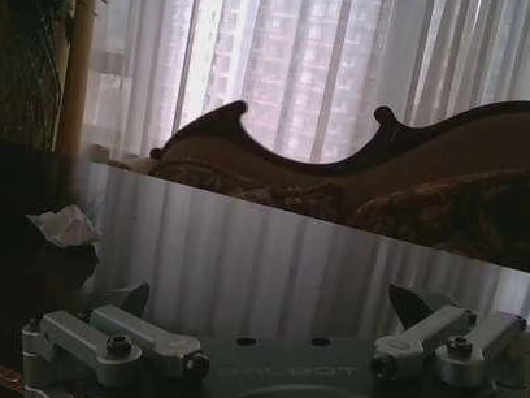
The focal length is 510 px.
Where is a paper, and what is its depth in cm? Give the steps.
Pixel: (65, 228)
Endpoints: (59, 211), (67, 246)
Apparent size = sqrt((67 - 59)^2 + (246 - 211)^2) = 36 px
Physical size ≈ 3.0 cm
Depth = focal length * physical size / apparent size = 510 * 3.0 / 36 = 42.5 cm
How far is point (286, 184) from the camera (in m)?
1.851
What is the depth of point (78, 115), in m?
2.877
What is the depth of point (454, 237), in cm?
151.5
